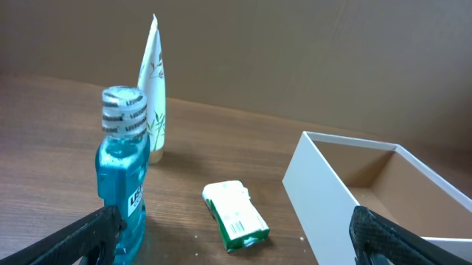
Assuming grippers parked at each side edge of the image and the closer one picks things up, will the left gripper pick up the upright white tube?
yes

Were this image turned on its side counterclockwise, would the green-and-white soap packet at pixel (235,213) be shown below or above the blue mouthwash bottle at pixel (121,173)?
above

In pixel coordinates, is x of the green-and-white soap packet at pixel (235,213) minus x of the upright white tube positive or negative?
positive

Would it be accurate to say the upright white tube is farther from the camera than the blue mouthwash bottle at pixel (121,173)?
yes

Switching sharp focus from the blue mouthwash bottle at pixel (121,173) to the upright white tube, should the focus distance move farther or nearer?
farther

